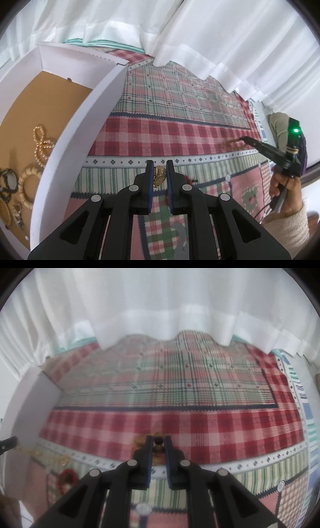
Depth to the point at (208, 70), please. Give it in cm. Number only. 39.6
How far away does the white box at pixel (80, 128) sit from the point where this was shot in cm? Number only. 12.6
In this picture, how far from the camera is the point at (149, 88) in cm? Number only. 31.6
Which of the point at (149, 180) and the point at (103, 193) is at the greater distance from the camera? point at (103, 193)
Is the point at (76, 161) less than 24cm away from where the picture was taken? yes
the point at (218, 74) or the point at (191, 29) nearer to camera point at (191, 29)
